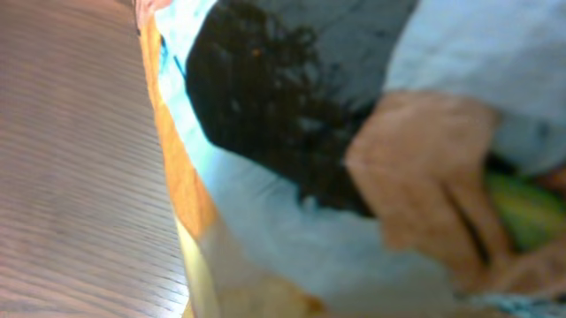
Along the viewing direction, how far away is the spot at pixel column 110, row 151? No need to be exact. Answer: 15 cm
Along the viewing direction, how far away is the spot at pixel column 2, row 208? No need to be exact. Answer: 16 cm
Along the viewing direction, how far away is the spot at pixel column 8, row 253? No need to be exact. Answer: 17 cm
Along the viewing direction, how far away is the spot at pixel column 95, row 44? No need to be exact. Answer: 14 cm
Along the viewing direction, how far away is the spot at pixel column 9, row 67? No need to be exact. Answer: 14 cm
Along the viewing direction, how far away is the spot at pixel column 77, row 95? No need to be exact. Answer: 15 cm
